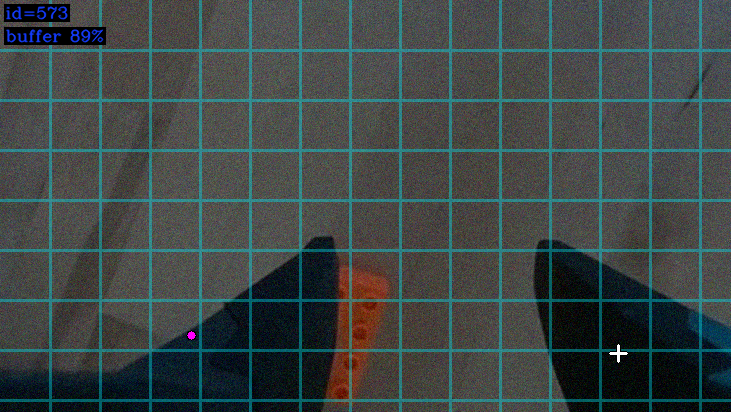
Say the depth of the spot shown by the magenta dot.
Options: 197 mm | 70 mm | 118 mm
70 mm

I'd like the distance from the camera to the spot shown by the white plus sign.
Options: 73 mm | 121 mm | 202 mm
73 mm

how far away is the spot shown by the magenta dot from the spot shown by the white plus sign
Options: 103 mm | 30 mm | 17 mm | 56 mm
56 mm

